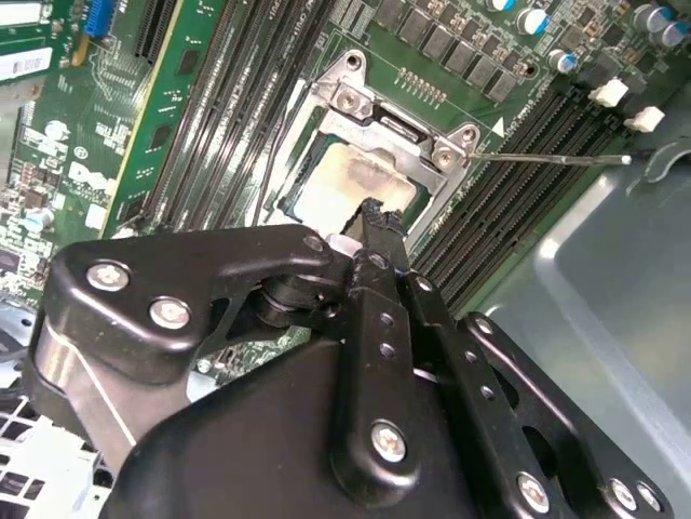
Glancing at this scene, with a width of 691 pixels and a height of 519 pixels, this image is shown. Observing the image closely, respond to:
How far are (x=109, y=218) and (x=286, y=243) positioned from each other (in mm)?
92

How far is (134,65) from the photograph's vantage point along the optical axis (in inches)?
6.37

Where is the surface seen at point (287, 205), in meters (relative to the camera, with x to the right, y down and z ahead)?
(-0.024, -0.023, 0.188)

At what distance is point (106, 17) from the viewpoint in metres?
0.149

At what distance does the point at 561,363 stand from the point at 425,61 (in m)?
0.129

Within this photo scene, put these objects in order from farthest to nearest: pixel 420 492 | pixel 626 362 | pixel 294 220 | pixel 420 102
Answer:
pixel 294 220 → pixel 420 102 → pixel 626 362 → pixel 420 492

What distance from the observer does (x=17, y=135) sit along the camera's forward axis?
6.86 inches

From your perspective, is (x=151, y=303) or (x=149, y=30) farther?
(x=149, y=30)

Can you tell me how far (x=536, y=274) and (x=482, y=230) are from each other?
0.033 m

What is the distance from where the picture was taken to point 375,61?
0.533 feet

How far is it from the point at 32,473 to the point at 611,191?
320 mm

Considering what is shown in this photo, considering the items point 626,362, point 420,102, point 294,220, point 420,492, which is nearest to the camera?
point 420,492

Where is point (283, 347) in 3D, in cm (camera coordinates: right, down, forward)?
(-3.4, 5.0, 24.1)

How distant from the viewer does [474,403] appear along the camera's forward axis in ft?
0.260

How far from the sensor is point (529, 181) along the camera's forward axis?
0.188 m

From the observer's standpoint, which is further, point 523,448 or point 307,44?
point 307,44

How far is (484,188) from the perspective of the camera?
18.9 cm

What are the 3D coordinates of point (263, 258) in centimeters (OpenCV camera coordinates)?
(-1.8, 0.0, 9.6)

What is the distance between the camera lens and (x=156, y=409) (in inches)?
2.53

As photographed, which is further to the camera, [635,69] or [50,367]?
[635,69]

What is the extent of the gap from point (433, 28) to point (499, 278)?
4.79 inches

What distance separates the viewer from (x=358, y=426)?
0.203ft

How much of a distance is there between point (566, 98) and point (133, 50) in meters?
0.168
